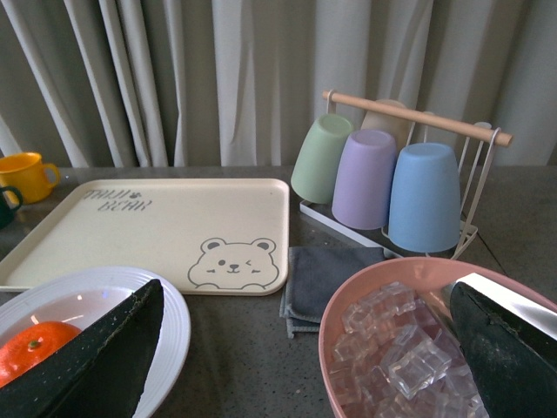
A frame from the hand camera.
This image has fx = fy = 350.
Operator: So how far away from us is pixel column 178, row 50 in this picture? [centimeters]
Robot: Around 56.6 centimeters
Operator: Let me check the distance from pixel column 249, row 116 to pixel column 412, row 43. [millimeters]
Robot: Around 292 millimeters
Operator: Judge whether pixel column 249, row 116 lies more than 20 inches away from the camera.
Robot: Yes
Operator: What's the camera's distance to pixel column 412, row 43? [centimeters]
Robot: Around 54.2 centimeters
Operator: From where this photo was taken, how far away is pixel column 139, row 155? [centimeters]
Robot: Around 68.9 centimeters
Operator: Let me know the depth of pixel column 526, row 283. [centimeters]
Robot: Around 41.7 centimeters
